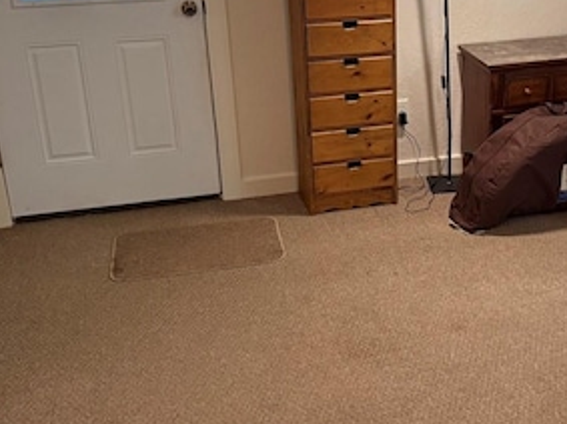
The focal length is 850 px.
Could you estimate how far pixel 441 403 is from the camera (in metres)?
2.44

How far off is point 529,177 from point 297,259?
3.23ft

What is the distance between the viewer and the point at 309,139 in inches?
140

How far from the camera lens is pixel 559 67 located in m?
3.57

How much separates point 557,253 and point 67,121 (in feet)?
6.81

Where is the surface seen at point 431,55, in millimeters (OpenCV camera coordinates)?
(674, -717, 3806)

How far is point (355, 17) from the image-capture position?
11.0 ft

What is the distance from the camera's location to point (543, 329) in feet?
8.95

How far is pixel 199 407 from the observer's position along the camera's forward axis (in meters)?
2.54

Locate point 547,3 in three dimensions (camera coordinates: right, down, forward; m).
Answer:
(1.23, -0.98, 3.82)

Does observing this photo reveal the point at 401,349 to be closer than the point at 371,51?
Yes

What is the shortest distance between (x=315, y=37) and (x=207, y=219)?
3.02 ft

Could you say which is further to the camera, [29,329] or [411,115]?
[411,115]

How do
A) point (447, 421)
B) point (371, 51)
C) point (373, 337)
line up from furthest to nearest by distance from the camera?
1. point (371, 51)
2. point (373, 337)
3. point (447, 421)

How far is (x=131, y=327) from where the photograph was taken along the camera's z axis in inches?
117

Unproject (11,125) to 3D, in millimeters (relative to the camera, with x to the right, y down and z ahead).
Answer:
(-1090, -360, 3670)

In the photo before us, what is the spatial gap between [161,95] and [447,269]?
4.70 feet

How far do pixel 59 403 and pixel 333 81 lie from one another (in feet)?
5.26

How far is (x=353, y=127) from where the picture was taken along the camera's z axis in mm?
3553

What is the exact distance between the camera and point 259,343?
282cm

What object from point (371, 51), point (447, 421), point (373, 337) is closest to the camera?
point (447, 421)

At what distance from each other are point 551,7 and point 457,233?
1247mm

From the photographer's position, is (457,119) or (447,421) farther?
(457,119)
